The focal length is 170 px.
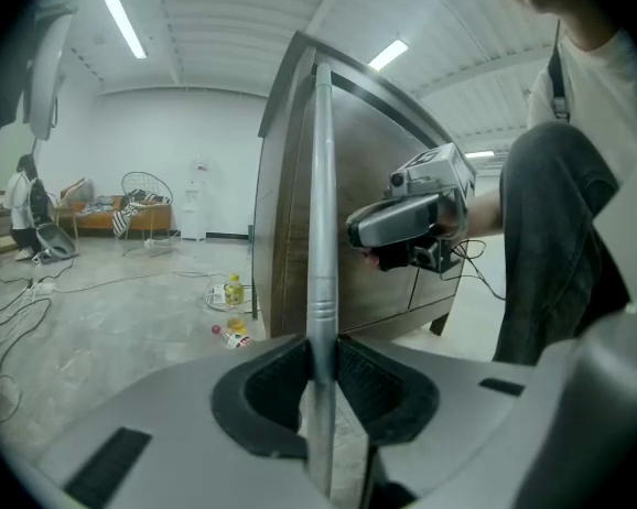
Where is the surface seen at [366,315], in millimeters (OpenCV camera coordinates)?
(106, 137, 350)

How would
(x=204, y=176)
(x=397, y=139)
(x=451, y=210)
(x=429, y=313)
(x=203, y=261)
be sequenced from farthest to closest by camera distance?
1. (x=204, y=176)
2. (x=203, y=261)
3. (x=429, y=313)
4. (x=397, y=139)
5. (x=451, y=210)

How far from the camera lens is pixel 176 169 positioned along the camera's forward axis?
2130mm

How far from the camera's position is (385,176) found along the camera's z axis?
0.960ft

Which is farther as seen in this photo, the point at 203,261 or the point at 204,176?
the point at 204,176

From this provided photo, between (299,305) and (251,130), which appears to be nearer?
(299,305)

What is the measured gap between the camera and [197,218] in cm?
218.4

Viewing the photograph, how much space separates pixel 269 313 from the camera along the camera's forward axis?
26.1 centimetres

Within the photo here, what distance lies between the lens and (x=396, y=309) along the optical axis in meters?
0.40

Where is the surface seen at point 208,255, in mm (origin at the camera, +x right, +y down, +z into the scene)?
(-1159, 10, 1581)

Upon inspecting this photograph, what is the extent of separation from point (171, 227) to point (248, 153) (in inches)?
74.21

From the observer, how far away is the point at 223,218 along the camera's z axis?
2.67m

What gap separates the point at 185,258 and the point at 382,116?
5.835 feet

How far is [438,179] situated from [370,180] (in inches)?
5.39

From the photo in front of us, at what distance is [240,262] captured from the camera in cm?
149.1

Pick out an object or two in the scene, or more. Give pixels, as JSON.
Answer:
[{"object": "handle", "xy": [320, 221]}]

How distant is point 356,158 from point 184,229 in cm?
284.7

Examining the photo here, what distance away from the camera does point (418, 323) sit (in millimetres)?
481
